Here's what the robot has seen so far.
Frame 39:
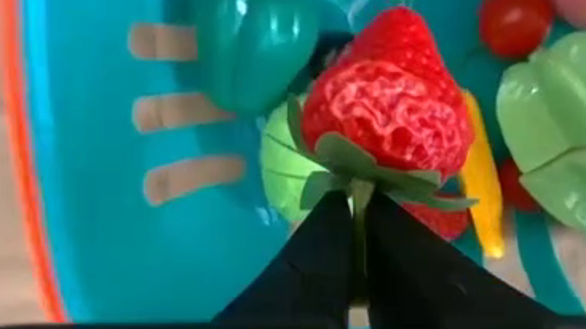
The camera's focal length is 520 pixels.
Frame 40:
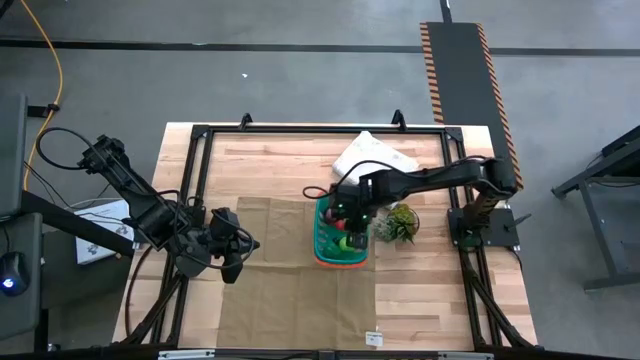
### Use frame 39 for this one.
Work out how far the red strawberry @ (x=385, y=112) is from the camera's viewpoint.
Roughly 101 mm.

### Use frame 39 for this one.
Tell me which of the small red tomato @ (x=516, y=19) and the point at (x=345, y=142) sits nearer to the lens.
The point at (x=345, y=142).

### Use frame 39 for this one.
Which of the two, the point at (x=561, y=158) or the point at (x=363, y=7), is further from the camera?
The point at (x=363, y=7).

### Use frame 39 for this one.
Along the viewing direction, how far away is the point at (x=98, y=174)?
Roughly 166 mm.

